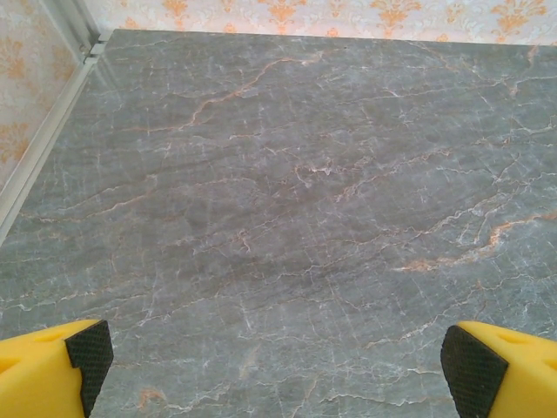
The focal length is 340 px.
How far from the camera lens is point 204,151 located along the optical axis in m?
0.362

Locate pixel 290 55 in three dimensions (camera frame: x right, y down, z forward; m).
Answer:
(0.020, -0.196, 0.434)

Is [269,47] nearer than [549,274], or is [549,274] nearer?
[549,274]

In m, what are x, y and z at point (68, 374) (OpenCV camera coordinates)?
(-0.047, 0.037, 0.077)

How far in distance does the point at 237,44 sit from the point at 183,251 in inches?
11.45

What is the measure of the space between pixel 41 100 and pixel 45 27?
0.095 meters

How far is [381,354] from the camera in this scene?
0.261 m

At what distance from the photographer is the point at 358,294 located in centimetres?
28.4

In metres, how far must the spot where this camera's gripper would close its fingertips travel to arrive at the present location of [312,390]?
0.188

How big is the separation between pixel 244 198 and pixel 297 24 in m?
0.272

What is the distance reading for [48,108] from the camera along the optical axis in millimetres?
455

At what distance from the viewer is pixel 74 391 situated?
79 millimetres

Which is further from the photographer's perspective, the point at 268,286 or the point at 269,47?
the point at 269,47

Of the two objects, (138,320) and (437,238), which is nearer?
(138,320)

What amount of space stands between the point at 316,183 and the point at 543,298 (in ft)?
0.700

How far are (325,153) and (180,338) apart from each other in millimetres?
221

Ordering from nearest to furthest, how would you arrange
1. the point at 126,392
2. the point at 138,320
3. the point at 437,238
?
the point at 126,392 → the point at 138,320 → the point at 437,238

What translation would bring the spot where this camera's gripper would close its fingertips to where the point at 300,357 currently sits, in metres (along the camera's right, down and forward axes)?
(0.019, 0.079, 0.169)

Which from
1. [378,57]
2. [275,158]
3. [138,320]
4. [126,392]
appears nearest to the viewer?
[126,392]

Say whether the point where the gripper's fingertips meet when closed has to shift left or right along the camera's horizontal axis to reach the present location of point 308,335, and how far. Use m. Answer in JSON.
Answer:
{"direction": "right", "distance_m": 0.026}

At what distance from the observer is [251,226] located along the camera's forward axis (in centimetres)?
31.7

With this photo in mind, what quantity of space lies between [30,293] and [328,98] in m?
0.353

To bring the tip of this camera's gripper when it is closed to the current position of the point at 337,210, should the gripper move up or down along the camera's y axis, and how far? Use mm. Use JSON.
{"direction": "up", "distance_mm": 34}

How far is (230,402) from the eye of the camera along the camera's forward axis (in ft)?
0.816

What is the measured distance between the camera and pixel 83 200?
336mm

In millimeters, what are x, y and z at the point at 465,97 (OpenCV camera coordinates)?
(219, -129, 390)

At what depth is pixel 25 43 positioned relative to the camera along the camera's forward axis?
41.4 cm
